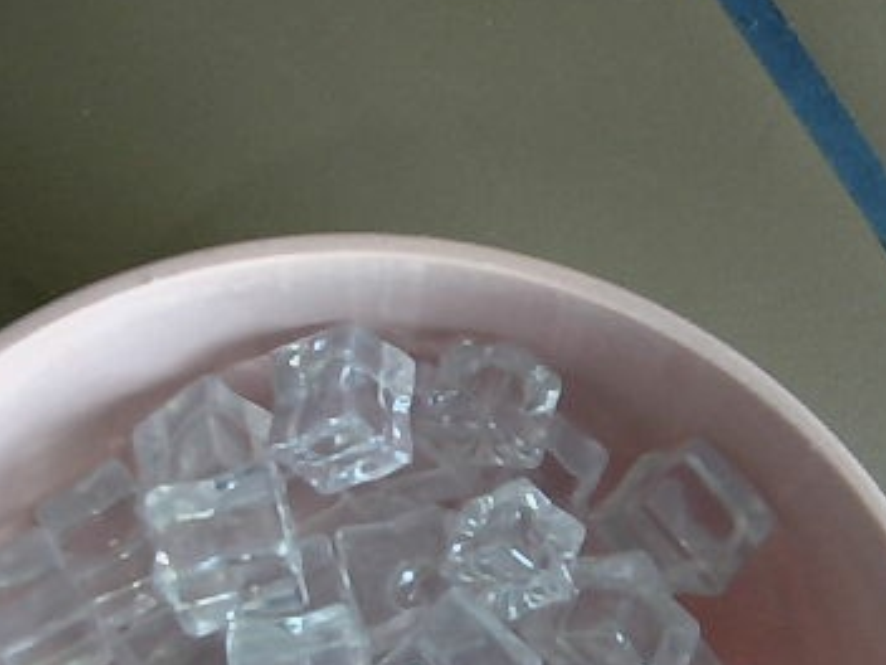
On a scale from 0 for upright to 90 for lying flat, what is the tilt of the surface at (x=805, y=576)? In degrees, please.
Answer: 14
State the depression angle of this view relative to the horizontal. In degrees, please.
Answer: 86
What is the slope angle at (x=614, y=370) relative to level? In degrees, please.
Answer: 78
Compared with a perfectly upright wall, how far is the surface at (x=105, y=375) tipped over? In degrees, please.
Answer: 12
